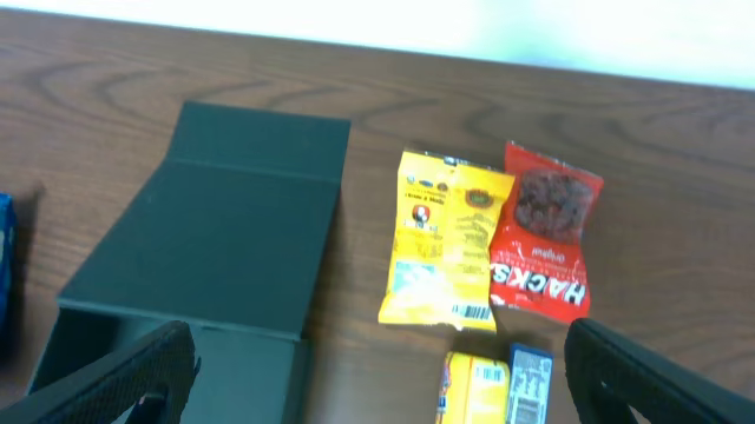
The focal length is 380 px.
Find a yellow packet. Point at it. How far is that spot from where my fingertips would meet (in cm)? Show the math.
Where the fingertips would meet: at (373, 350), depth ≈ 9.5 cm
Yellow packet: at (454, 192), depth ≈ 38.4 cm
Forward = object depth - fingertip depth = 38.4 - 9.5 = 28.9 cm
Right of the fingertips ≈ 8.1 cm
Down from the fingertips ≈ -5.2 cm
Distance = √(forward² + right² + down²) = √(28.9² + 8.1² + (-5.2)²) = 30.5 cm
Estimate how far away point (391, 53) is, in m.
0.48
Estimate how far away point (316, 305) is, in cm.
38.4
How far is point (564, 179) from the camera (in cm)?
39.5
